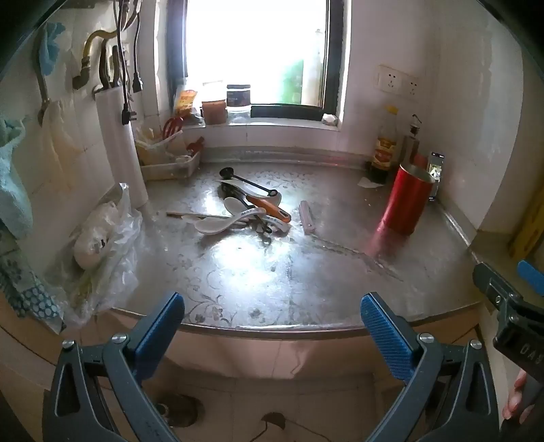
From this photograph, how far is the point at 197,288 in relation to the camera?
0.294 metres

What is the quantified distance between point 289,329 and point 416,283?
0.243 metres

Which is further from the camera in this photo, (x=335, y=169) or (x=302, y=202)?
(x=335, y=169)

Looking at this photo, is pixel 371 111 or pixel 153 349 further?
pixel 371 111

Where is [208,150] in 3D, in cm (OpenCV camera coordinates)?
(-20.3, -26.9, 62.4)

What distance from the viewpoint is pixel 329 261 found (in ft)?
1.124

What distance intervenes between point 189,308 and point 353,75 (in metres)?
0.691

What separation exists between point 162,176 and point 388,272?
2.042ft

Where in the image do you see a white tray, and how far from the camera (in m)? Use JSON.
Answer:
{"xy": [169, 167], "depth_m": 0.515}

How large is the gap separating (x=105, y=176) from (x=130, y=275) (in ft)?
1.037

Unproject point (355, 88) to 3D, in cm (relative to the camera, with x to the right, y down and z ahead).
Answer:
(24.9, -42.7, 47.1)

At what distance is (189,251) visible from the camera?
1.151 feet

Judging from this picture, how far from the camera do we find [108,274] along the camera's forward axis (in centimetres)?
27.9

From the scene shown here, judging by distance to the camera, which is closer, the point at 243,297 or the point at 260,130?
the point at 243,297

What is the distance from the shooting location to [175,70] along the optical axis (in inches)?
20.27

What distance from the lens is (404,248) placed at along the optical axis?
1.199 ft

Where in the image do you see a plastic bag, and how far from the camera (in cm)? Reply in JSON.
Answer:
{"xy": [101, 245], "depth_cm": 28.2}

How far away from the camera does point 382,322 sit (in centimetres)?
8.1

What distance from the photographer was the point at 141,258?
1.079 ft
